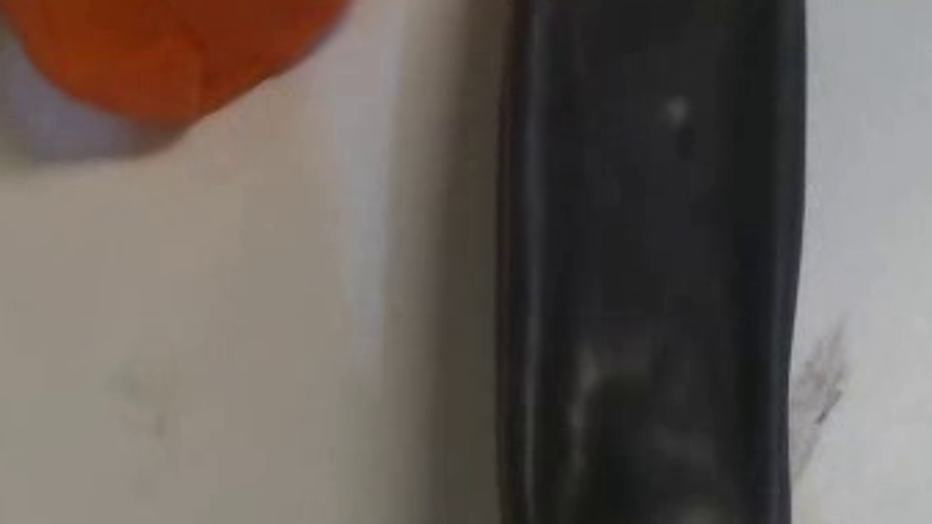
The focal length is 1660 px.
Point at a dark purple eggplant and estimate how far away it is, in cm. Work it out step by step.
Location: (652, 114)
Edge pixels: (501, 431), (783, 434)
Size in pixels = sqrt((783 - 501)^2 + (434 - 431)^2) = 282 px
Real size ≈ 3.1 cm
Depth = focal length * real size / size in pixels = 1660 * 3.1 / 282 = 18.2 cm
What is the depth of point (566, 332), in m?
0.184
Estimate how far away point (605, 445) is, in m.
0.181
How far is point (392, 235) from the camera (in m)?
0.251
